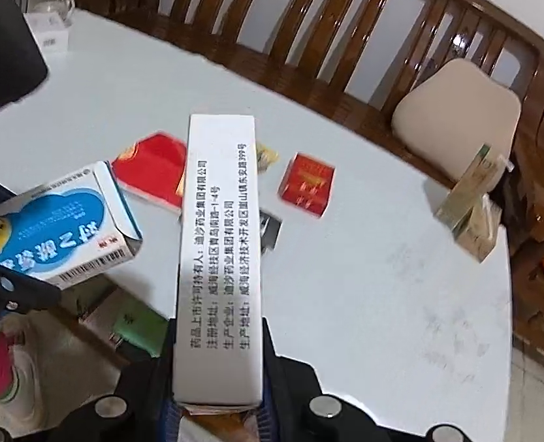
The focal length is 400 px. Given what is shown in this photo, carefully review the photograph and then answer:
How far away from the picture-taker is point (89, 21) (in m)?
0.728

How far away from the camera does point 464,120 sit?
116.5cm

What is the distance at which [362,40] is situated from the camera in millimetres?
1330

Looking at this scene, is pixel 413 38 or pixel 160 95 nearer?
pixel 160 95

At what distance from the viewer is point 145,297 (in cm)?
34.1

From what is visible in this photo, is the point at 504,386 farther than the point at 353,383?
Yes

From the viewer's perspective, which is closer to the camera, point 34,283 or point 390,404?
point 34,283

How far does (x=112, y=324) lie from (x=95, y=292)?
0.063 m

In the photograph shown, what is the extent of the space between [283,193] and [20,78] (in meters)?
0.401

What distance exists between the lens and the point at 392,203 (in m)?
0.568

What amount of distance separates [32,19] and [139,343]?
2.024 feet

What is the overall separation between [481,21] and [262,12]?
852mm

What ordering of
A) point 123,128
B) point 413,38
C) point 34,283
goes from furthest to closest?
point 413,38, point 123,128, point 34,283

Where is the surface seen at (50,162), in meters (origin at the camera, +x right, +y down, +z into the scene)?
(-0.253, -0.070, 0.411)

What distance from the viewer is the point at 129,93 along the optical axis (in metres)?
0.561

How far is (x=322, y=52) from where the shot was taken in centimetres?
138.0

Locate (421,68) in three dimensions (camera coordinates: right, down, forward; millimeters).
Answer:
(557, -550, 1323)

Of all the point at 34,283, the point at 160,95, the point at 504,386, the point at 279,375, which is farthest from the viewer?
the point at 160,95

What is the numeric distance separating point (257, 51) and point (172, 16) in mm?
416

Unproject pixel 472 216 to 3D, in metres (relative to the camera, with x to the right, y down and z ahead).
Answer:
(0.302, -0.009, 0.551)

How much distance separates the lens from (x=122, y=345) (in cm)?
62.5

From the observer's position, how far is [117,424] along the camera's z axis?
0.065m

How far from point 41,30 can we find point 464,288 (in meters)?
0.778
